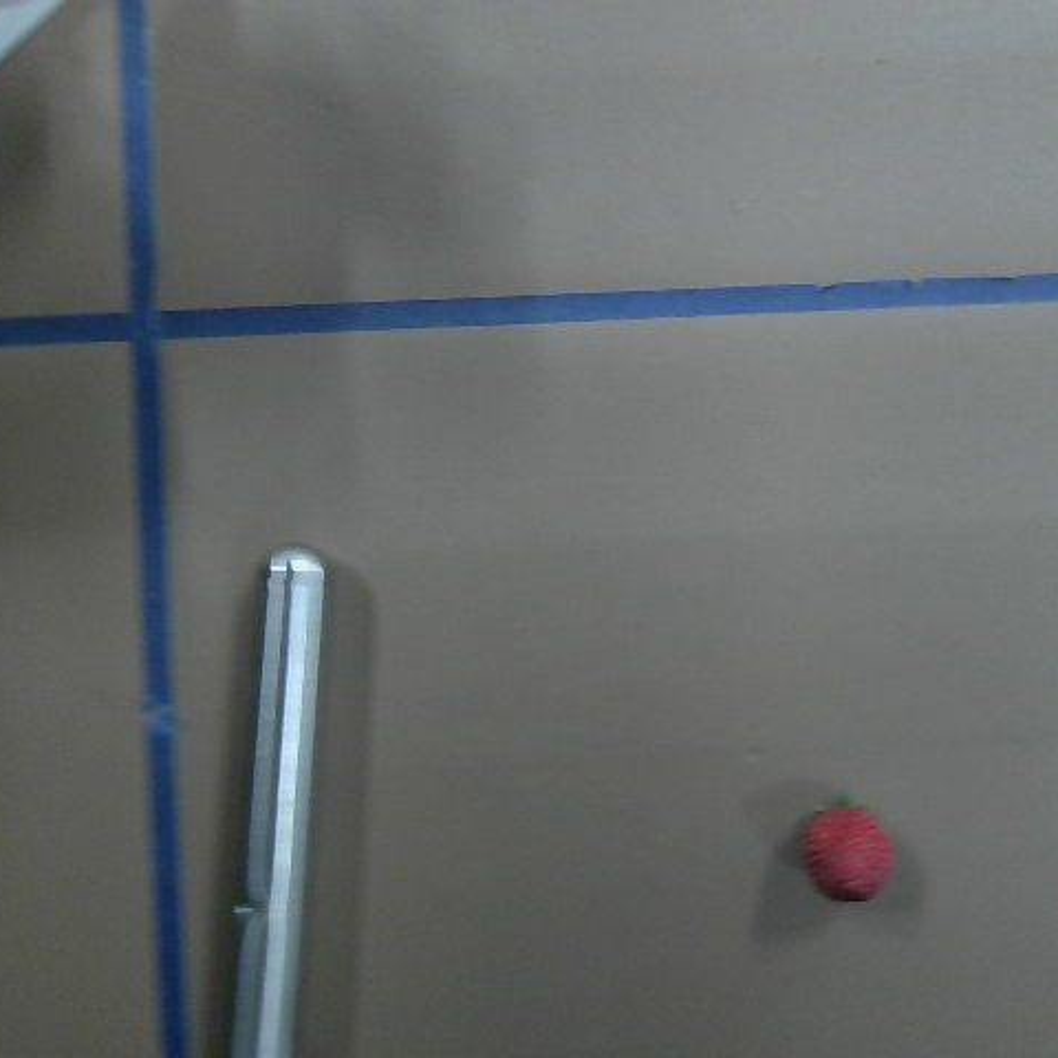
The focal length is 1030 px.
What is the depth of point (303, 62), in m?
0.351
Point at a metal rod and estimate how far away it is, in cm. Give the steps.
Position in the image: (274, 876)
Edge pixels: (253, 802), (310, 806)
Apparent size = sqrt((310 - 253)^2 + (806 - 802)^2) = 57 px
Actual size: about 1.8 cm
Distance = focal length * actual size / apparent size = 1030 * 1.8 / 57 = 32.5 cm
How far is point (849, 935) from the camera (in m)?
0.359
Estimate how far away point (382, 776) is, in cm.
35.4
